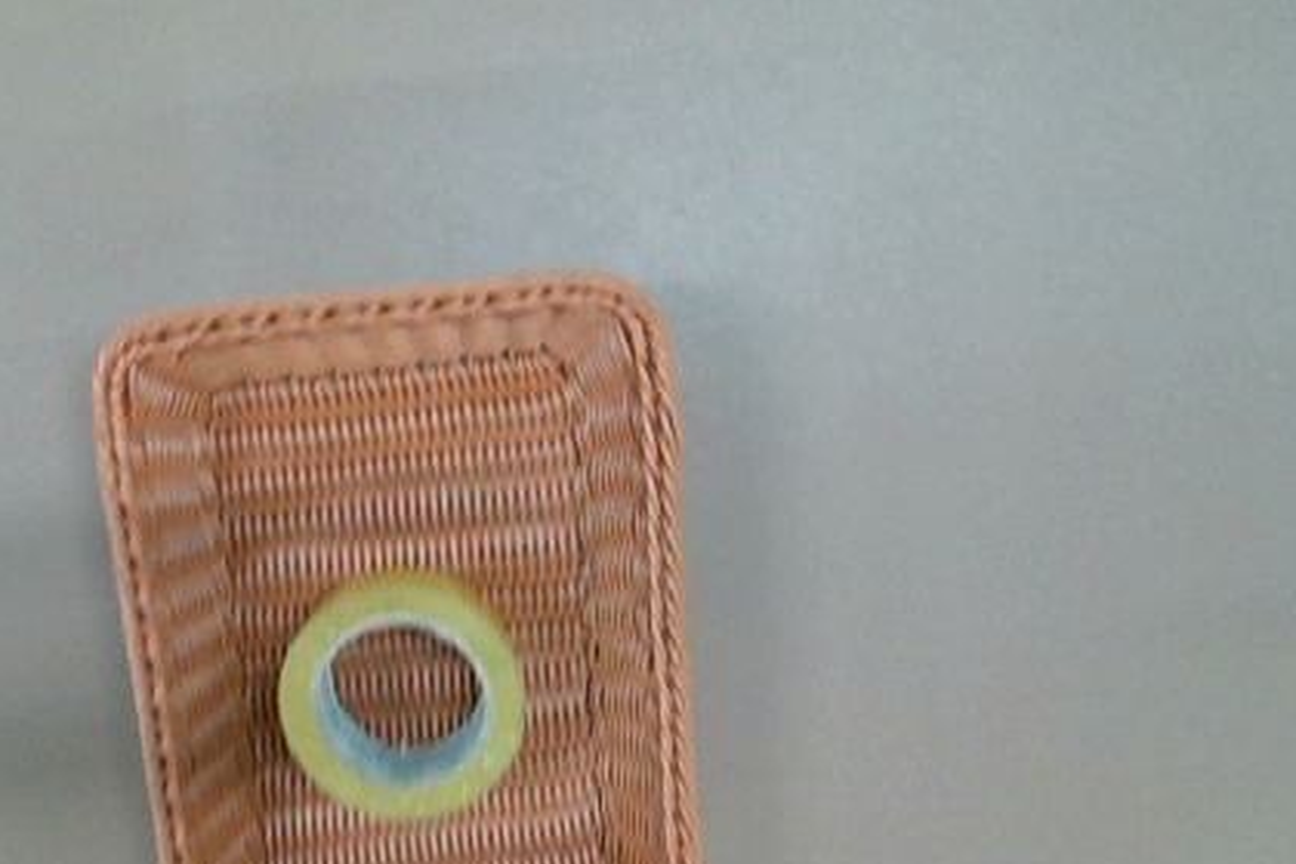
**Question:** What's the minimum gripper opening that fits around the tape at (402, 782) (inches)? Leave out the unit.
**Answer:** 4.4

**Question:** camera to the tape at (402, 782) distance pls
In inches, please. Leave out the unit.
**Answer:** 22.2

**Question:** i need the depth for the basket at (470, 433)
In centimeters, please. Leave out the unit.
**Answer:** 56.3

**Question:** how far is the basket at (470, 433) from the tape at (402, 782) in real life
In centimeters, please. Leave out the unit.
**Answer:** 16.7

